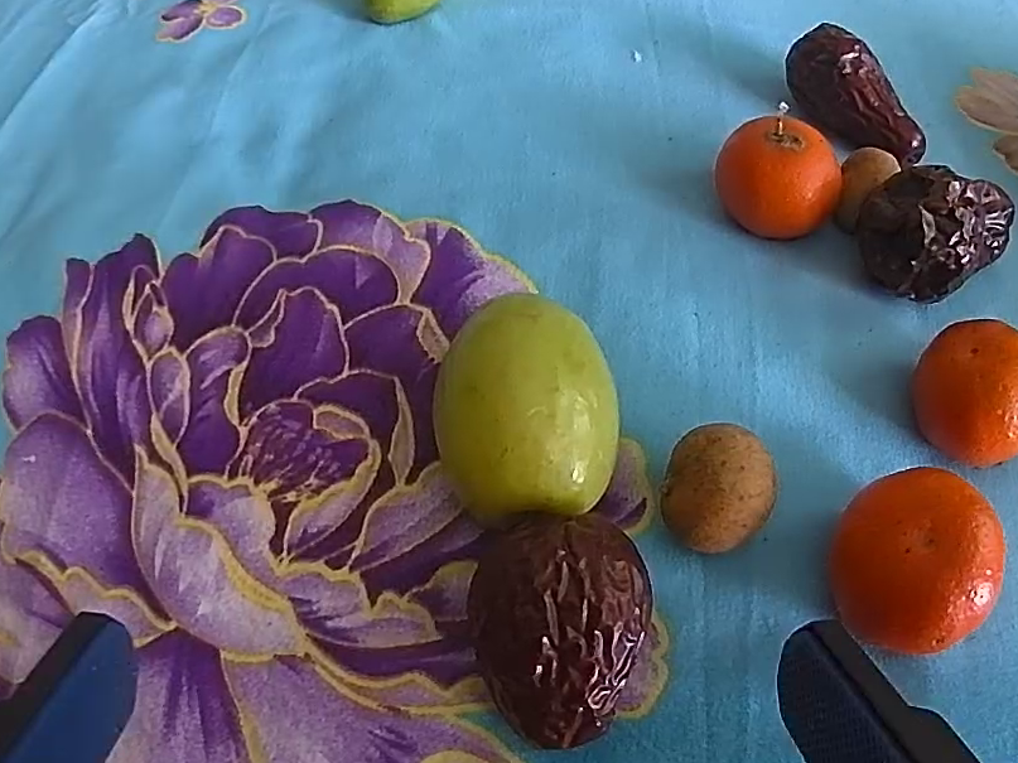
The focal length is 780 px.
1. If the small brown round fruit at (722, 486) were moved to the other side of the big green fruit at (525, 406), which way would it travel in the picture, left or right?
left
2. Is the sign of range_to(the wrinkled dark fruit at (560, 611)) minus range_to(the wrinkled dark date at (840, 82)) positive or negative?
negative
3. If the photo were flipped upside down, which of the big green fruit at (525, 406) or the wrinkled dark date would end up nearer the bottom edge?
the wrinkled dark date
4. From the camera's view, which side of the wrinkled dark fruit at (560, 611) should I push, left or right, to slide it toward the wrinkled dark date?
left
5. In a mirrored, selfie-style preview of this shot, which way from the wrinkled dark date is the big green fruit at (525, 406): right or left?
right
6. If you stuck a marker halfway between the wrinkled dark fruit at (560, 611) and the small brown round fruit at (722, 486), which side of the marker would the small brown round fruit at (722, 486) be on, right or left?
right
